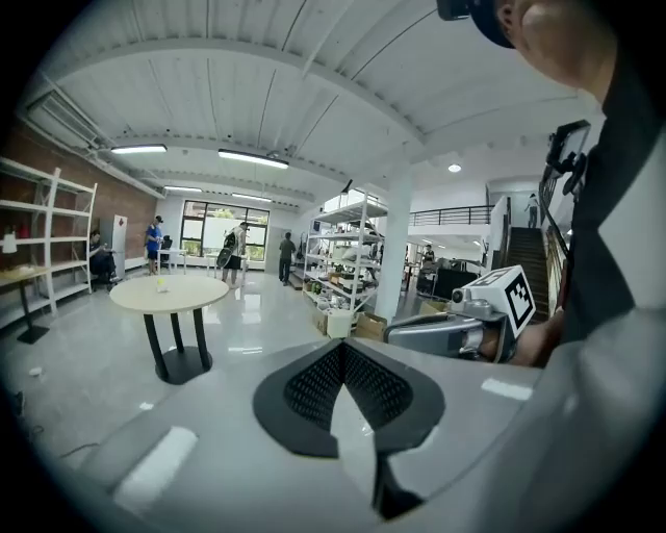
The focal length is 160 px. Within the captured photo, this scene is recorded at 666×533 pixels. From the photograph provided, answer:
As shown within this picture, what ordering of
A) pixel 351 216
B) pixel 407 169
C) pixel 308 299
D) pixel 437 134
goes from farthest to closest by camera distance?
pixel 308 299 → pixel 351 216 → pixel 407 169 → pixel 437 134

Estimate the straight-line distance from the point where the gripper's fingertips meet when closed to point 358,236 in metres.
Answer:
2.128

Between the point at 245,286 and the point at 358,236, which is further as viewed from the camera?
the point at 245,286

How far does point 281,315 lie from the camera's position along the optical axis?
2562 mm

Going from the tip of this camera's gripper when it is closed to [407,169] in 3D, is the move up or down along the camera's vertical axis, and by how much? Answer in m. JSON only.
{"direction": "up", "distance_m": 1.512}

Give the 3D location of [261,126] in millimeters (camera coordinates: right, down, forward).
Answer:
(-1155, -2098, 1806)

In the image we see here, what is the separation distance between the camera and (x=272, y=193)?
4461 mm

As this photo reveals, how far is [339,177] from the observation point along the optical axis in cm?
332.5

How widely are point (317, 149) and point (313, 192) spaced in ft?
7.504

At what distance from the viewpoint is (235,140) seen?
2.066 meters

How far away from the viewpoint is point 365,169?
287.5 cm

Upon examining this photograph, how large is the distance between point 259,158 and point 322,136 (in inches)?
43.06

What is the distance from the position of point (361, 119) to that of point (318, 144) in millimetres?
929

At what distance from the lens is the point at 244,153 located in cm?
204.0

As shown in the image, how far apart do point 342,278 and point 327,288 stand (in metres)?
1.226

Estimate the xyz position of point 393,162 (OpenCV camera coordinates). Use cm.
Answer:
(91.7, -162.6, 220.5)

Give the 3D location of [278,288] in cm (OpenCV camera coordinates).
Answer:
(-159.7, 69.9, 407.8)

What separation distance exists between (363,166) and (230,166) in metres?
3.153

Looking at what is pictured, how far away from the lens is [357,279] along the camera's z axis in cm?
210.5

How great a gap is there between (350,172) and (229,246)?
10.941ft

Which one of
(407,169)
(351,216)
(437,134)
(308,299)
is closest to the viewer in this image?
(437,134)

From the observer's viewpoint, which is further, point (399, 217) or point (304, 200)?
point (304, 200)

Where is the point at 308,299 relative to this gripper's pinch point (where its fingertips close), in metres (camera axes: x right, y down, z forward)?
(-0.683, 0.800, 3.501)

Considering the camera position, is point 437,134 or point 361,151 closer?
point 437,134

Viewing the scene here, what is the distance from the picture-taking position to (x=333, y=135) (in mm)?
2037

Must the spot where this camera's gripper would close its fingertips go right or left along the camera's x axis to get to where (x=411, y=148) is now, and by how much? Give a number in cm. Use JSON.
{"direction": "right", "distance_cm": 108.9}

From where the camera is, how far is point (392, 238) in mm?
2203
